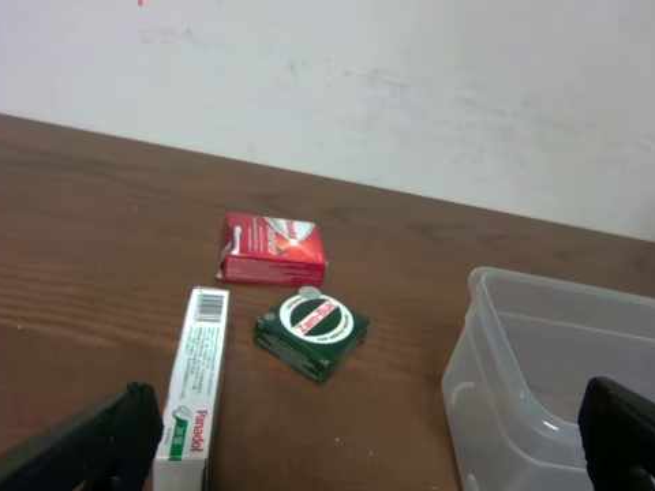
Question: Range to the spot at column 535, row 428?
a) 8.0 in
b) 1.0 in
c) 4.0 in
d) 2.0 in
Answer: a) 8.0 in

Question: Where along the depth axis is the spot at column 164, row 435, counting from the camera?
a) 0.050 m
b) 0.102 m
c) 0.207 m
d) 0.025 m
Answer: c) 0.207 m

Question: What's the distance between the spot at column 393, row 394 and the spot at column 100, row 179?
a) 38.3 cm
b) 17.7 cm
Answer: a) 38.3 cm

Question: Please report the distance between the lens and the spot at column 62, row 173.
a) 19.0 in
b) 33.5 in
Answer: a) 19.0 in

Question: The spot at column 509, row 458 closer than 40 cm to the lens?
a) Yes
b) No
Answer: a) Yes

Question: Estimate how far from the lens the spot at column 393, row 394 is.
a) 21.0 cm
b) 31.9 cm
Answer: b) 31.9 cm

